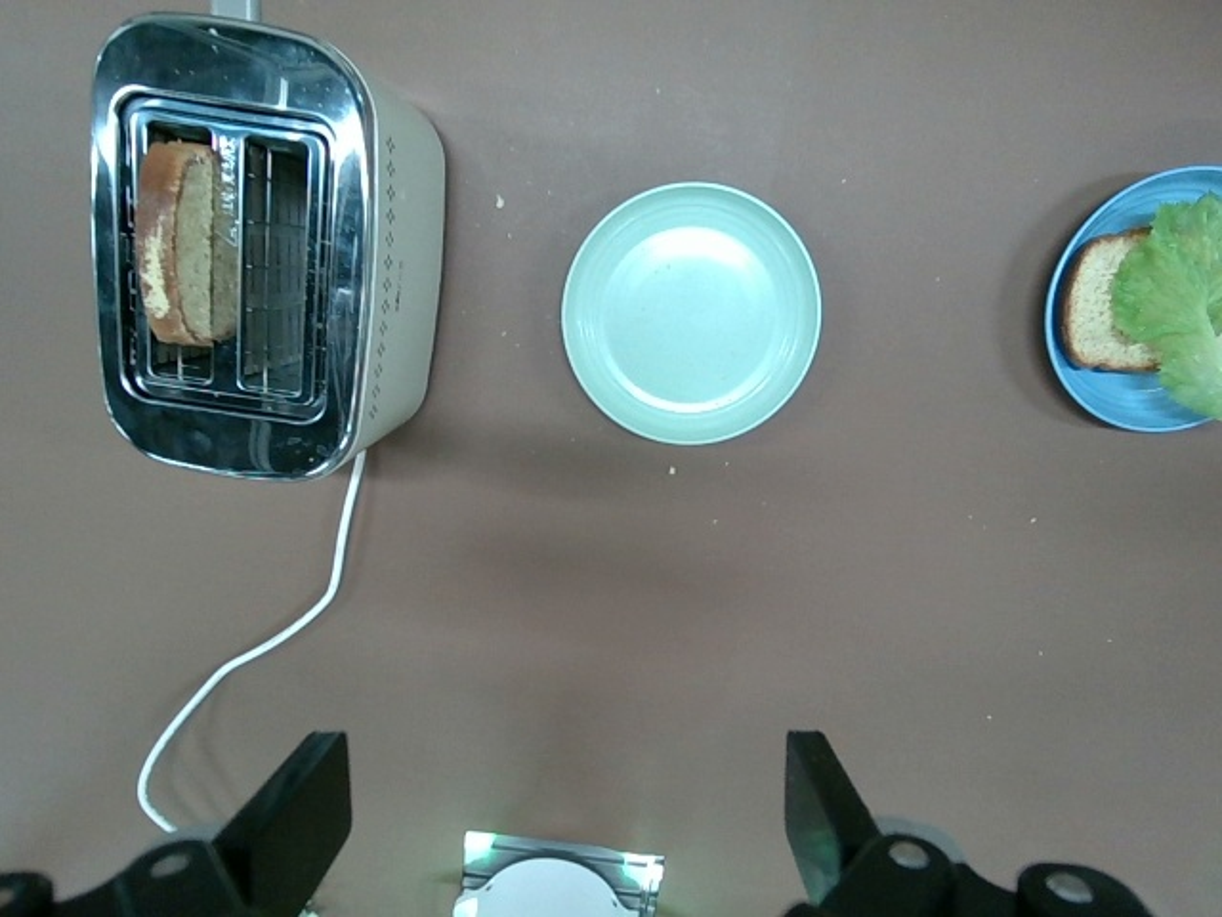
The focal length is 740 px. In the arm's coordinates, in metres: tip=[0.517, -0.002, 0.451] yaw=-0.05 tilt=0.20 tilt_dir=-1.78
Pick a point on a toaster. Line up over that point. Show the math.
Toaster: pixel (329, 195)
Spot straight below the gripper: (621, 387)
Gap right in the picture ≈ -0.153 m
Gap up in the picture ≈ 0.138 m
Picture right, in the arm's axes = (cos(yaw), sin(yaw)) = (cos(-0.05), sin(-0.05)) = (0.999, -0.050)
Picture up, in the arm's axes = (-sin(yaw), cos(yaw)) = (0.050, 0.999)
Move = gap right × picture right + gap up × picture up = -0.153 × (0.999, -0.050) + 0.138 × (0.050, 0.999) = (-0.146, 0.146) m
Goal = tip + move = (0.517, -0.002) + (-0.146, 0.146) = (0.371, 0.144) m
Distance to move = √((-0.146)² + 0.146²) = 0.206 m
Lined up already (within 0.02 m)? 0.206 ≥ 0.02, so no
